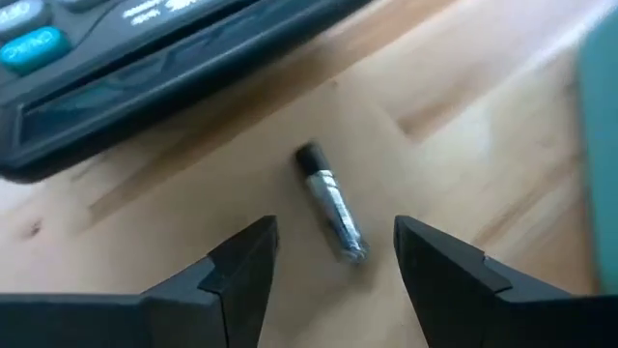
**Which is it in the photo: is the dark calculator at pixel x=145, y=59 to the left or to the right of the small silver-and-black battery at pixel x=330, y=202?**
left

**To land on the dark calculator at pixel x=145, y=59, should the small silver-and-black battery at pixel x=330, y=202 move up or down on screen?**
up

